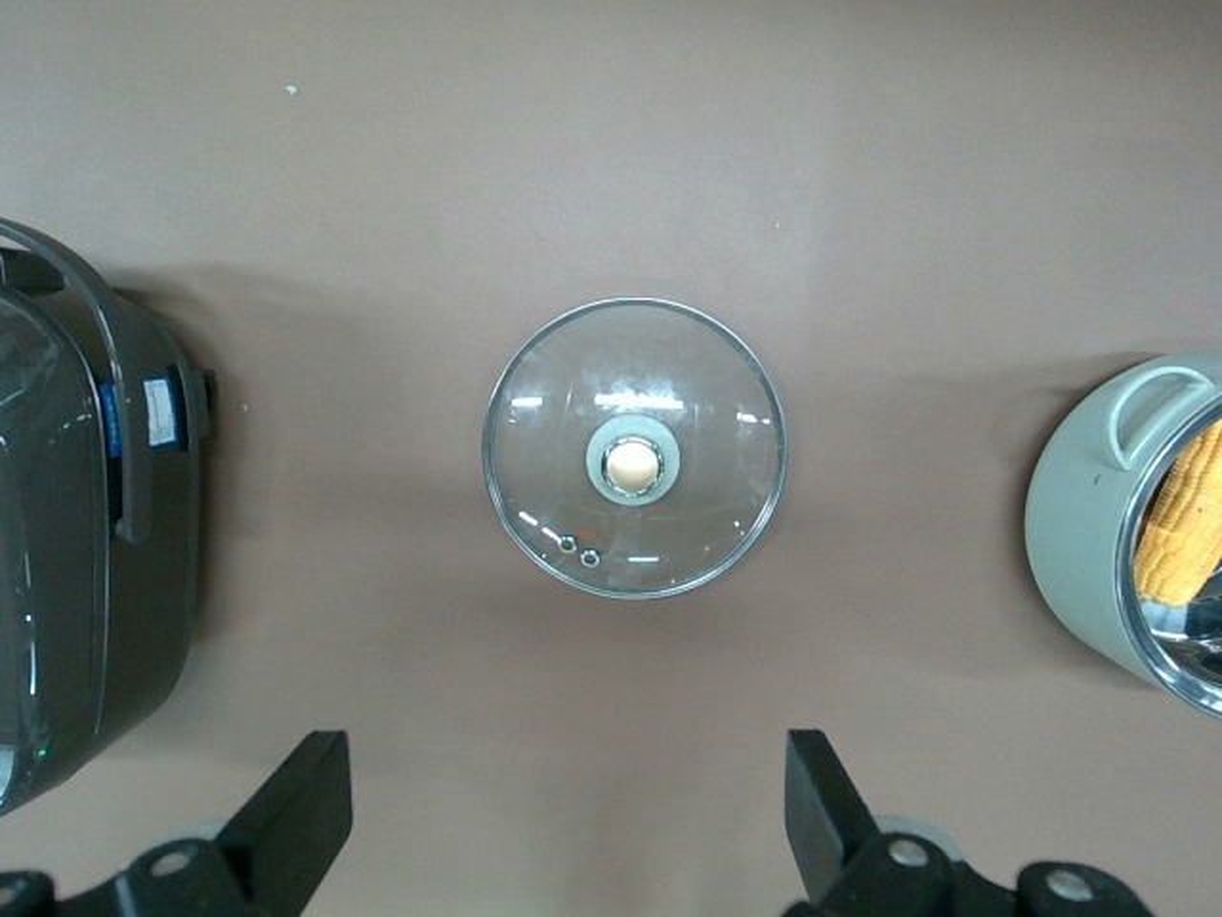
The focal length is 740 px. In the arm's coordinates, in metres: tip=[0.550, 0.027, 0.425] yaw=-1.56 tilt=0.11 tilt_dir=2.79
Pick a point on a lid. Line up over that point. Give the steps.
Lid: pixel (634, 430)
Spot straight below the gripper: (623, 452)
Offset right in the picture ≈ 0.008 m
Offset up in the picture ≈ 0.012 m
Picture right, in the arm's axes = (cos(yaw), sin(yaw)) = (cos(-1.56), sin(-1.56)) = (0.011, -1.000)
Picture up, in the arm's axes = (-sin(yaw), cos(yaw)) = (1.000, 0.011)
Move = offset right · picture right + offset up · picture up = 0.008 · (0.011, -1.000) + 0.012 · (1.000, 0.011) = (0.012, -0.008) m
New position = tip + move = (0.550, 0.027) + (0.012, -0.008) = (0.562, 0.019) m
Length of the move = √(0.012² + (-0.008)²) = 0.014 m
Lined up before moving (within 0.02 m)? 0.014 < 0.02, so yes
